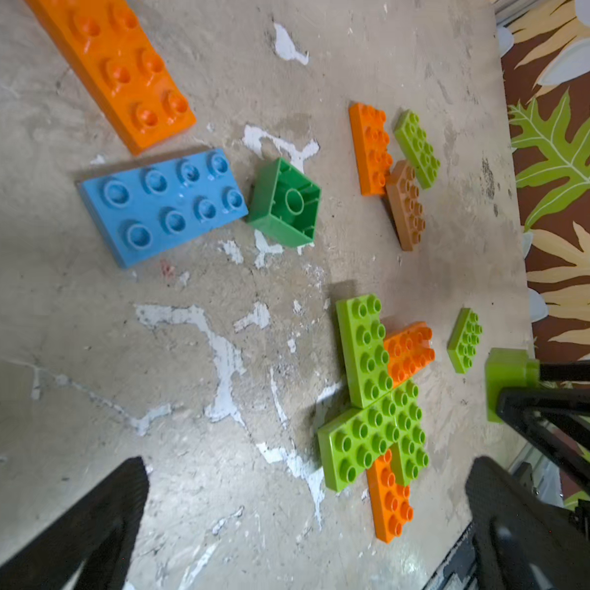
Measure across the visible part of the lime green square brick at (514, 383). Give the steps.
Real span ≈ 2.8 cm
Opposite edges: (485, 385), (540, 383)
Span in the image = sqrt((540 - 485)^2 + (385 - 383)^2) = 55 px
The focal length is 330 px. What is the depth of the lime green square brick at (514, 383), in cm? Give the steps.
Distance = focal length * real span / span in the image = 330 * 2.8 / 55 = 16.8 cm
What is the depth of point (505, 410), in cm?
17.4
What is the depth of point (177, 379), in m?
0.14
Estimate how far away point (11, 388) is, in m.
0.11
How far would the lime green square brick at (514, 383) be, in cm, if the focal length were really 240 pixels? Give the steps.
Distance = focal length * real span / span in the image = 240 * 2.8 / 55 = 12.2 cm
